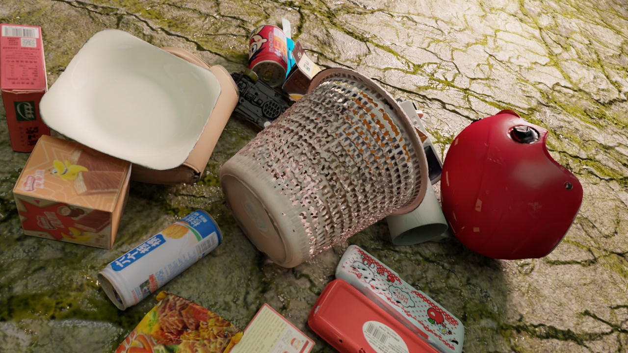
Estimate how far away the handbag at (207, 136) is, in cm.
60.7
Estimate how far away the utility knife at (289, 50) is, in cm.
83.7
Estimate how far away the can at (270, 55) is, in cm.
77.1
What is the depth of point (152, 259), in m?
0.491
